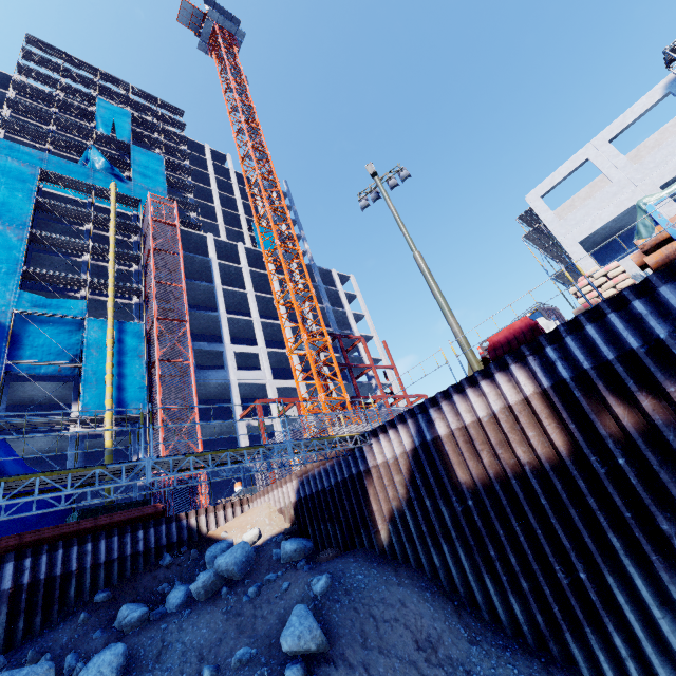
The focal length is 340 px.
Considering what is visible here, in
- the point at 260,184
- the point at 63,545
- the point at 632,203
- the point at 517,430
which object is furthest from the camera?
the point at 260,184

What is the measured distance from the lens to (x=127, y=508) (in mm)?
19219

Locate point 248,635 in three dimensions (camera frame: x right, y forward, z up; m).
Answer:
(-2.77, 10.48, -9.22)

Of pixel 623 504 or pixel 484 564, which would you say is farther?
pixel 484 564

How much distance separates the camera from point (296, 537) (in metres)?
15.9

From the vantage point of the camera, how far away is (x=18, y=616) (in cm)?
1280

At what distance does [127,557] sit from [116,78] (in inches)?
2598

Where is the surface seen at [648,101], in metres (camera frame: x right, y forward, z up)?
(16.31, 17.78, 12.42)

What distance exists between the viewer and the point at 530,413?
354 inches

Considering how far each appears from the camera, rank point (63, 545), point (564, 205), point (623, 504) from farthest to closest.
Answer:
1. point (564, 205)
2. point (63, 545)
3. point (623, 504)

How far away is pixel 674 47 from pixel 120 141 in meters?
54.3

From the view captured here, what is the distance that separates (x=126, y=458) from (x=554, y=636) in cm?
2999

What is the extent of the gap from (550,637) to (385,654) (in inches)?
160

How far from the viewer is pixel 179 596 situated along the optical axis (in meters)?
13.5

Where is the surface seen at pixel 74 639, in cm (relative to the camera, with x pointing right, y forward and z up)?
(-968, 1241, -1108)

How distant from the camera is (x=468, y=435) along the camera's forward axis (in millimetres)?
10250

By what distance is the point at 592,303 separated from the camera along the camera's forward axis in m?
8.86

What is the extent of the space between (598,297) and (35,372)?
30748 mm

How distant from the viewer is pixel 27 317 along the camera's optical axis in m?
24.0

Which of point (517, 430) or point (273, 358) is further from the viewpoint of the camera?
point (273, 358)

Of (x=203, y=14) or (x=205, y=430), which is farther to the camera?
(x=203, y=14)

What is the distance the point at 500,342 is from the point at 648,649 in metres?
7.15

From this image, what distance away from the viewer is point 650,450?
7090mm
